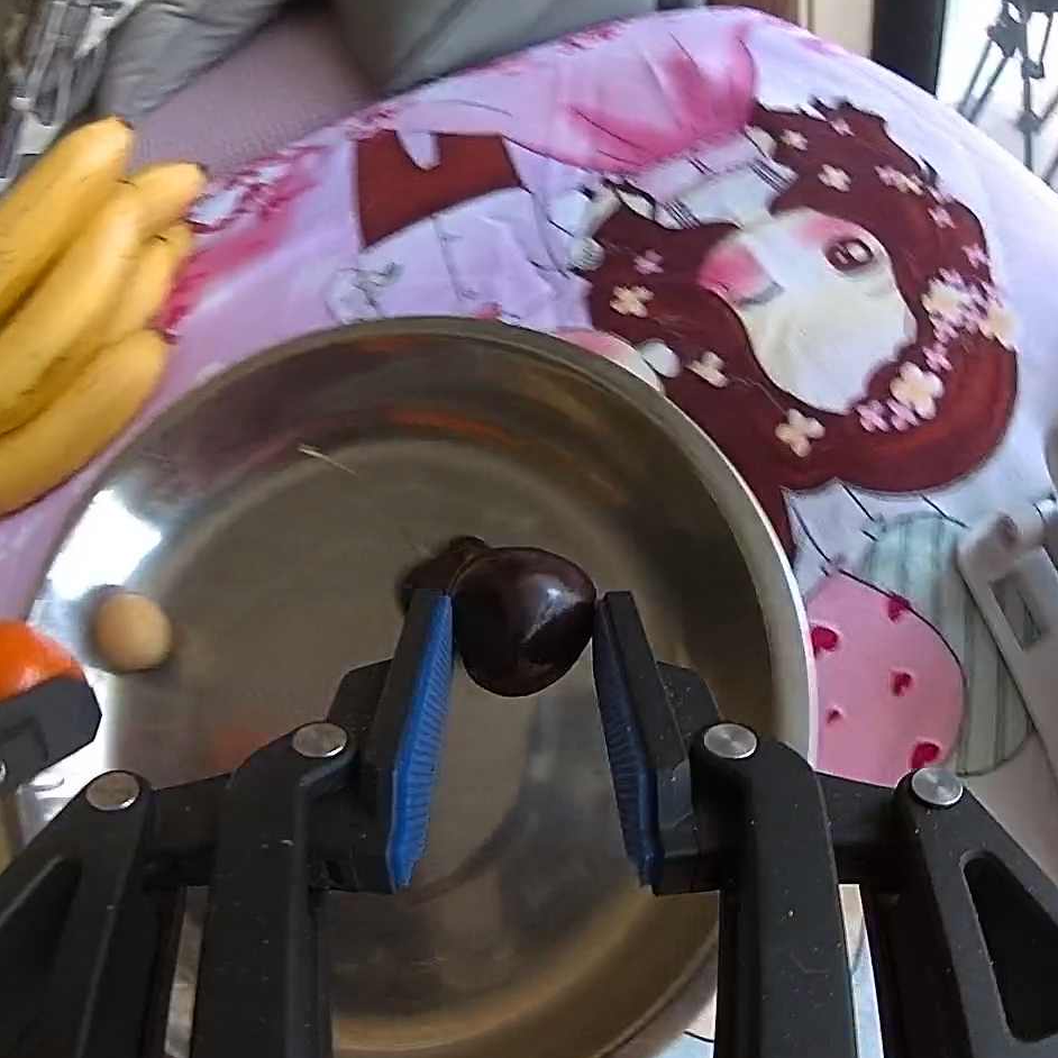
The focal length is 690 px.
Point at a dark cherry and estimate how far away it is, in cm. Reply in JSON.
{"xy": [523, 607], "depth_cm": 11.9}
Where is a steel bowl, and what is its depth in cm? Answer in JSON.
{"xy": [274, 505], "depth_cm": 22.8}
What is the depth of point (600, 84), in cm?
34.3
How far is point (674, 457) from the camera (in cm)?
17.2
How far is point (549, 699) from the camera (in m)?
0.17
